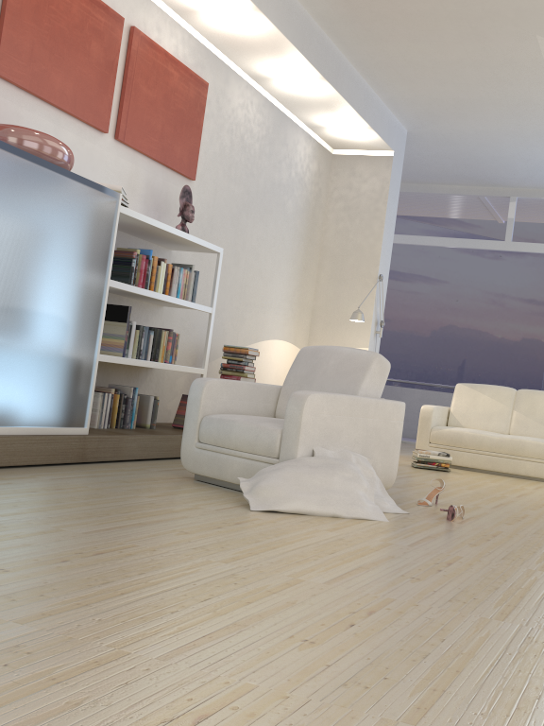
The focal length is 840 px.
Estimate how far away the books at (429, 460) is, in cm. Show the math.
Edges: (411, 458), (452, 460)
Physical size ≈ 36.9 cm
Size in pixels = √((452 - 411)² + (460 - 458)²) = 41 px
Distance from the camera = focal length × physical size / size in pixels = 840 × 36.9 / 41 = 756.0 cm
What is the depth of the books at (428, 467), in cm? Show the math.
Edges: (411, 465), (449, 469)
Physical size ≈ 34.9 cm
Size in pixels = √((449 - 411)² + (469 - 465)²) = 38 px
Distance from the camera = focal length × physical size / size in pixels = 840 × 34.9 / 38 = 771.5 cm
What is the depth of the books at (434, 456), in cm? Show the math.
Edges: (412, 454), (451, 458)
Physical size ≈ 35.3 cm
Size in pixels = √((451 - 412)² + (458 - 454)²) = 39 px
Distance from the camera = focal length × physical size / size in pixels = 840 × 35.3 / 39 = 760.3 cm
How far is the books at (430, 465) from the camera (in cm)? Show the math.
Edges: (411, 465), (449, 467)
Physical size ≈ 34.8 cm
Size in pixels = √((449 - 411)² + (467 - 465)²) = 38 px
Distance from the camera = focal length × physical size / size in pixels = 840 × 34.8 / 38 = 769.3 cm
